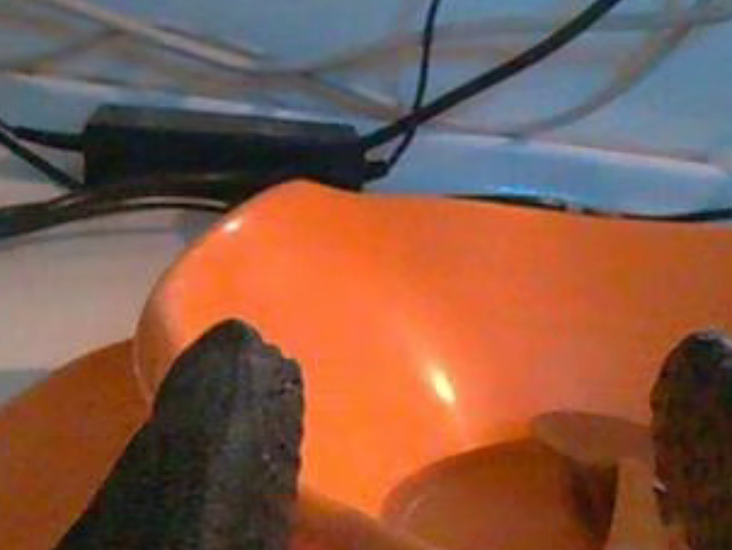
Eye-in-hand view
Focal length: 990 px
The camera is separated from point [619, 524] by 100 mm.
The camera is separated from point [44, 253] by 375 mm.
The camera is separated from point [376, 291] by 242 mm.
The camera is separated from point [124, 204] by 414 mm.
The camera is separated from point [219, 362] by 94 mm.
